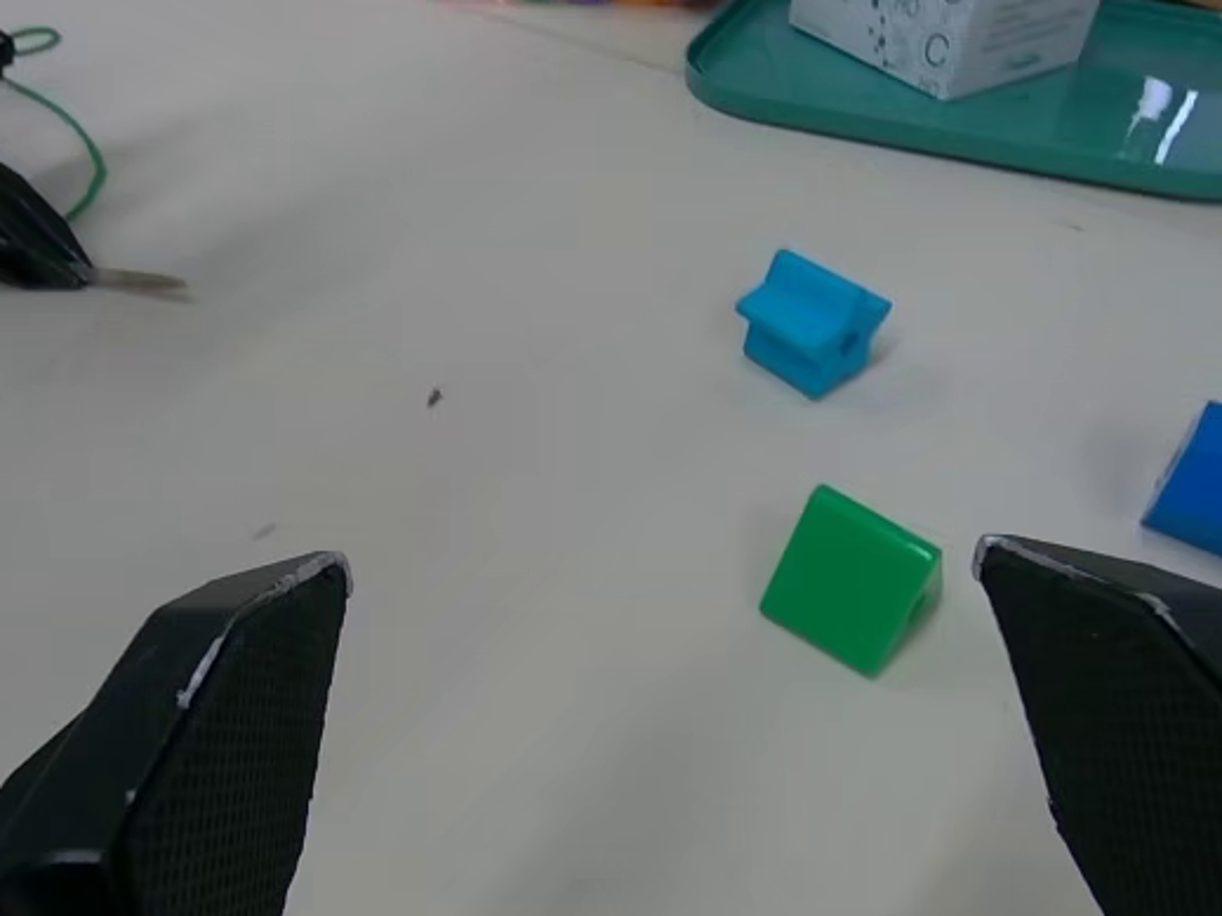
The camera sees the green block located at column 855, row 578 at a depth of 18.6 centimetres.
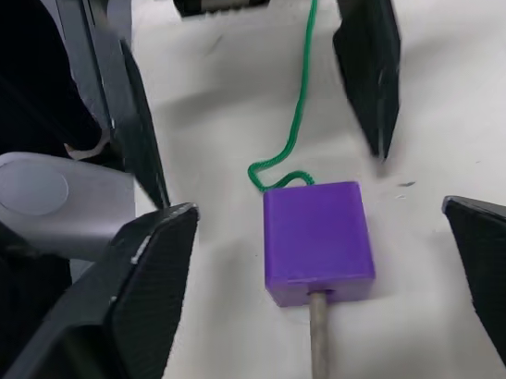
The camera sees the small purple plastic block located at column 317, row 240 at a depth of 10.0 centimetres.
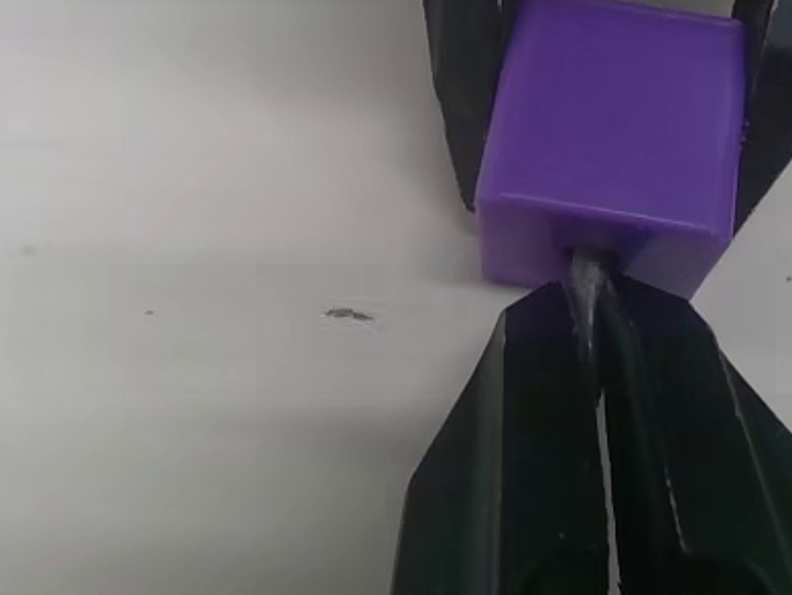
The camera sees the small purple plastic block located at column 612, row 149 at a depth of 9.4 centimetres.
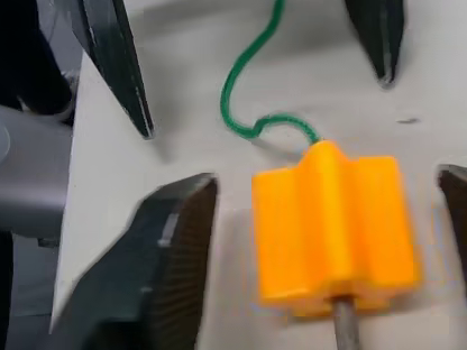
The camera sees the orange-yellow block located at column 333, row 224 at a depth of 8.4 centimetres.
